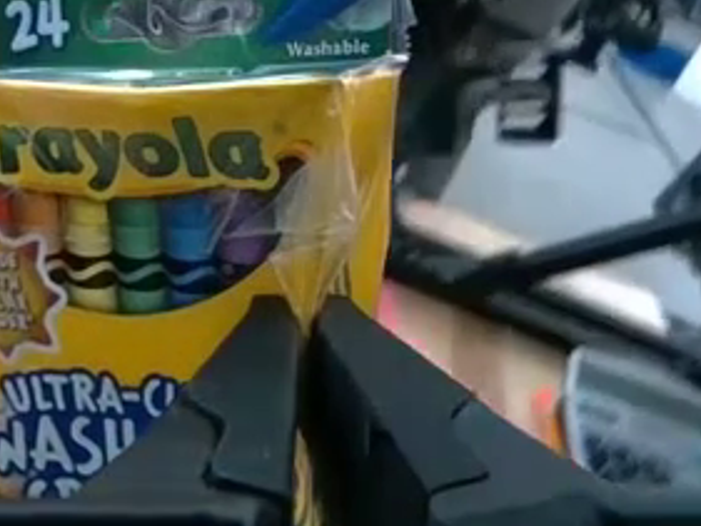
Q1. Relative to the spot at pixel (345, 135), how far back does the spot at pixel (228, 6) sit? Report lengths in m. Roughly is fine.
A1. approx. 0.03 m

